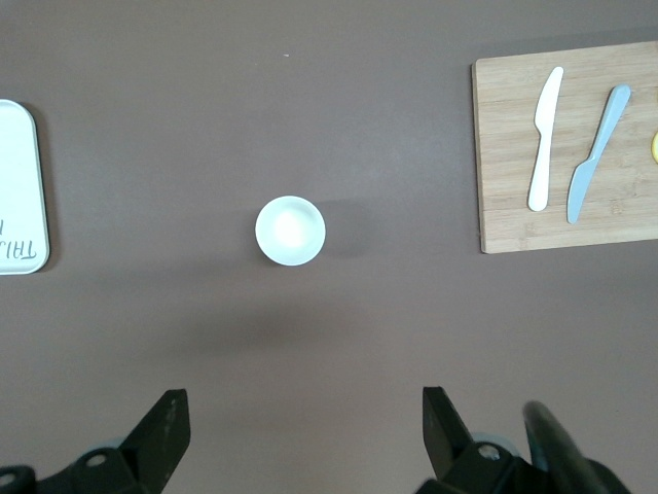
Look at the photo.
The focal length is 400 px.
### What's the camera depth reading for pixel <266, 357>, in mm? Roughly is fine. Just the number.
533

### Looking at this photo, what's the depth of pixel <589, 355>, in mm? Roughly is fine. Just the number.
530

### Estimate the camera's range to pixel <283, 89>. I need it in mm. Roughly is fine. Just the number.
495

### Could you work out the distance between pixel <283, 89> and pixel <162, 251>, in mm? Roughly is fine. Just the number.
260

